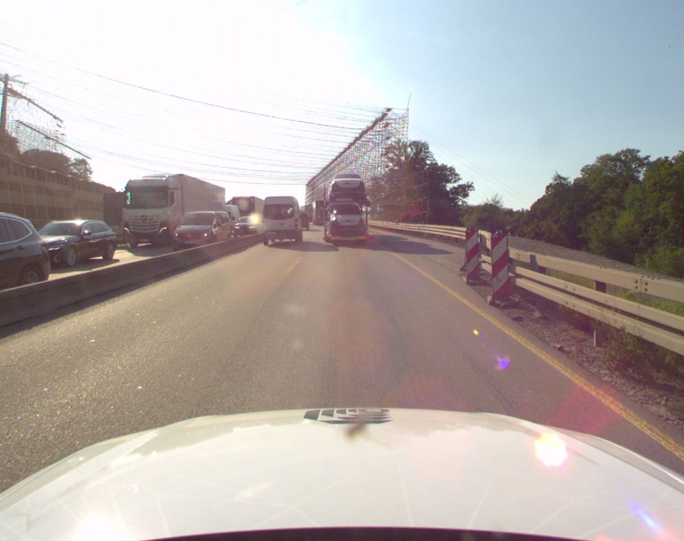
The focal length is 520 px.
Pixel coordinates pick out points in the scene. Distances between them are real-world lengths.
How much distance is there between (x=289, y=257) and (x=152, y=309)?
1129 centimetres

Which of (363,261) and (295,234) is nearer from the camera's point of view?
(363,261)

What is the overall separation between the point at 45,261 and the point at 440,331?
7.76 m

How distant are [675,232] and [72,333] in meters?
79.5

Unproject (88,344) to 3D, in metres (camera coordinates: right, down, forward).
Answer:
(-3.12, 0.88, 6.58)

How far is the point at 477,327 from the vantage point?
23.6ft

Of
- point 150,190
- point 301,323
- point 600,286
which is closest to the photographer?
point 600,286

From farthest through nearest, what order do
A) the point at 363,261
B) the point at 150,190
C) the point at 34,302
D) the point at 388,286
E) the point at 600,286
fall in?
the point at 150,190 > the point at 363,261 > the point at 388,286 > the point at 34,302 > the point at 600,286

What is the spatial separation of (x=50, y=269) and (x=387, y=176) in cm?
6550

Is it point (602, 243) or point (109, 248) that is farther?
point (602, 243)

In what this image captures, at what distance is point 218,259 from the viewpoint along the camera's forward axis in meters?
19.1

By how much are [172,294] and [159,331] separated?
350 centimetres

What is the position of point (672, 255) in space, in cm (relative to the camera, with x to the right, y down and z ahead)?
(3960, -194, 6285)

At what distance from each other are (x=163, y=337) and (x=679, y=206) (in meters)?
78.0

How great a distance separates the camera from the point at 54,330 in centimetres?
748

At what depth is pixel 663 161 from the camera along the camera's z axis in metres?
72.6

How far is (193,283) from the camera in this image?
12.4 meters

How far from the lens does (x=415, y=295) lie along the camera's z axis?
9.95m

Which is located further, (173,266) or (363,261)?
(363,261)

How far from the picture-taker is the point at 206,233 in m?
23.8

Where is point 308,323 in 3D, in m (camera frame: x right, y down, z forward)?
(-0.48, 0.73, 7.64)

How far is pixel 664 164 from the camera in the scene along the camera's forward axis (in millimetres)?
72564

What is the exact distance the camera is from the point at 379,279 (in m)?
12.6
